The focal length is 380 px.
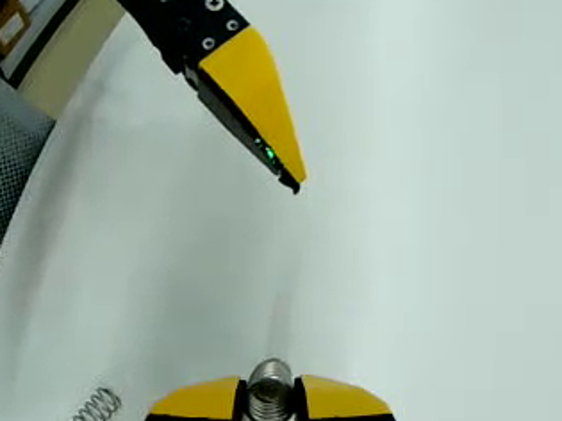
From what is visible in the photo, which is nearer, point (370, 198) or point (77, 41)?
point (370, 198)

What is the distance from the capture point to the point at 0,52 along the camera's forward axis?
3.530 ft

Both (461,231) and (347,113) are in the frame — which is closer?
(461,231)

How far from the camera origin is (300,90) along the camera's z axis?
25.0 centimetres

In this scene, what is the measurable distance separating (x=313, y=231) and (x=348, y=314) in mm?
51

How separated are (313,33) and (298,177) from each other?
0.206 m

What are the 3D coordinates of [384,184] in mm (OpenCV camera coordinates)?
(63, -16, 223)

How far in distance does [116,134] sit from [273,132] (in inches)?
6.94

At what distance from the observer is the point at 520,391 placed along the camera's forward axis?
17.3 cm

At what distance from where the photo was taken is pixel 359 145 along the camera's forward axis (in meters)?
0.233

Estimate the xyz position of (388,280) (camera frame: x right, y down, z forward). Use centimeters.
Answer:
(6.0, 3.9, 20.2)

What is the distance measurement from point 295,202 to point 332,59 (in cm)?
11.8

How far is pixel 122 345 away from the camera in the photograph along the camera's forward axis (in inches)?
7.46

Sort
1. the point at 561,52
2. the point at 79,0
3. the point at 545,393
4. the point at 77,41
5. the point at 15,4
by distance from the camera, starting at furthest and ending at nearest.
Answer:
1. the point at 79,0
2. the point at 77,41
3. the point at 15,4
4. the point at 561,52
5. the point at 545,393

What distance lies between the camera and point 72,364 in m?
0.184

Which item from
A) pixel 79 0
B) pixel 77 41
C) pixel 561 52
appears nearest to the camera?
pixel 561 52

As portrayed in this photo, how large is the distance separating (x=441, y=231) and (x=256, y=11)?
0.224 m

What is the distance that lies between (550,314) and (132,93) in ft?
1.071

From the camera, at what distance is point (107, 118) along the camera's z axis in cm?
24.5

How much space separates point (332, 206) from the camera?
0.218 meters

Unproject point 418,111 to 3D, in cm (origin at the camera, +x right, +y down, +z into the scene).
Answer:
(9.5, -6.8, 24.2)

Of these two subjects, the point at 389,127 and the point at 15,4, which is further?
the point at 15,4

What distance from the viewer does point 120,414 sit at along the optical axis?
175mm
